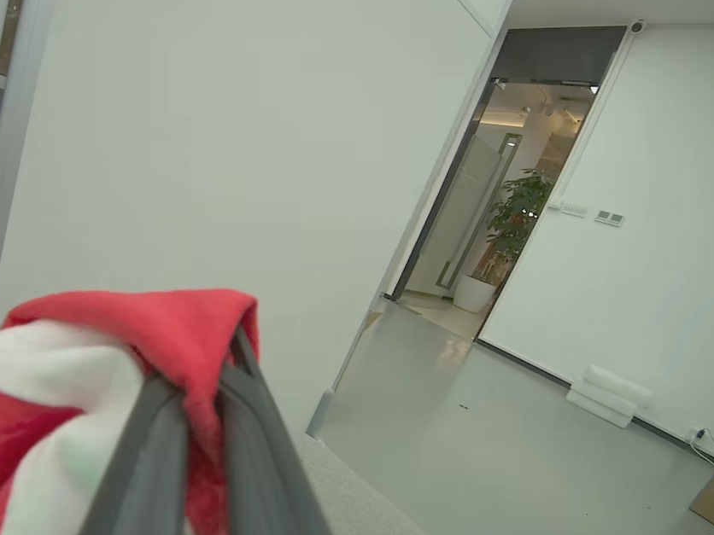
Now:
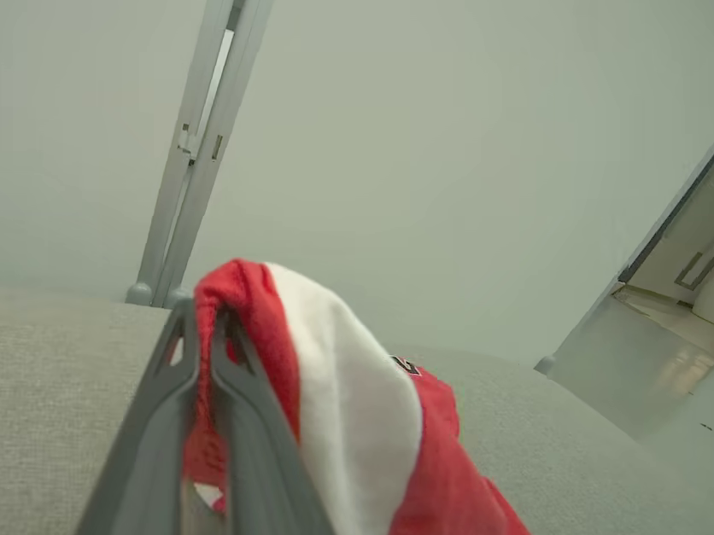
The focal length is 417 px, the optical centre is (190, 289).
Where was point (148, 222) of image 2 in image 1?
out of view
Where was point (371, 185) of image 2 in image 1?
[148, 285]
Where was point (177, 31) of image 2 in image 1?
out of view
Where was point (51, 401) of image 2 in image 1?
out of view
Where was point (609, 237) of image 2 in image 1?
[350, 291]
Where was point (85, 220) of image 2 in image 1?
out of view
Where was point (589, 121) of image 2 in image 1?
[314, 212]
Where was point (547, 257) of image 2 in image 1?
[307, 314]
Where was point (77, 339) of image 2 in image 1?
out of view
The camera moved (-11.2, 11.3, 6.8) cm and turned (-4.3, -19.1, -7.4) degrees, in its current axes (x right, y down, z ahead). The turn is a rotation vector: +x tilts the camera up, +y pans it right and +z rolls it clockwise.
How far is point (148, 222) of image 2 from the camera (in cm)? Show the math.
Same point in image 1: out of view, so can't triangulate
Estimated depth ≈ 64.5 cm
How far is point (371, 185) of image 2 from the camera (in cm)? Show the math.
Same point in image 1: (148, 285)
Lens distortion: small
With the camera's turn undone = (148, 285) rotated by (4.3, 19.1, 7.4) degrees = (292, 257)
Disparity in x = 292 - 371 = -79 px
Pixels from centre = 292 - 190 = 102 px
Depth = (focal length * move right - pixels from centre * move ahead) / disparity = (417 * (-11.2) - 102 * 6.8) / (-79) = (-4670.4 - 693.6) / (-79) = -5364 / (-79) = 67.9 cm
